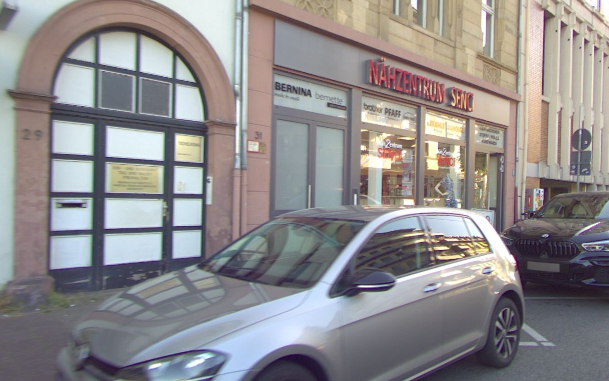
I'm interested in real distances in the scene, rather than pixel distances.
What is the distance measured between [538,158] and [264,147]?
11820 millimetres

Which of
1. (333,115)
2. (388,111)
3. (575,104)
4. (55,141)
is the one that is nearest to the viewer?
(55,141)

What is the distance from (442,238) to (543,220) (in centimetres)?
479

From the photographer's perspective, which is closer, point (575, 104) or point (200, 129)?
point (200, 129)

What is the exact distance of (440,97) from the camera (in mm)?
11227

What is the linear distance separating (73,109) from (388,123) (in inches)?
256

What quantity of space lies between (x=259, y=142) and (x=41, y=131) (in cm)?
332

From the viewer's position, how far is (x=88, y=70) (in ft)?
20.2

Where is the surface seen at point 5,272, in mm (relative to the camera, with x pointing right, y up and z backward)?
(-3568, -940, -5323)

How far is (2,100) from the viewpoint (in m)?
5.30

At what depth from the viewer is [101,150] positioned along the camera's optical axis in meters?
6.19

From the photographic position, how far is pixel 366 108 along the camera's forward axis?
9896mm

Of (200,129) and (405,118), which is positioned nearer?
(200,129)

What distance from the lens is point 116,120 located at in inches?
251

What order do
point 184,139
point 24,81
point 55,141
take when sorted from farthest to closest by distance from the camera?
point 184,139, point 55,141, point 24,81

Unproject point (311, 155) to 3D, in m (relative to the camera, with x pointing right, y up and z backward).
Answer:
(0.14, 0.63, -8.60)

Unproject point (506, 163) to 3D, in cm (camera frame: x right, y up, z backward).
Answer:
(668, 85, -1500)

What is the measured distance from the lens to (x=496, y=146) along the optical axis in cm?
1363

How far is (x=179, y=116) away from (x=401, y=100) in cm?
562

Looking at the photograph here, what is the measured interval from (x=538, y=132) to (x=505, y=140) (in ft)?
7.92

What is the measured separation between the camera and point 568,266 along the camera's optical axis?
6.72 meters

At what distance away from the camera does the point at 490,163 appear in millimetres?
13395
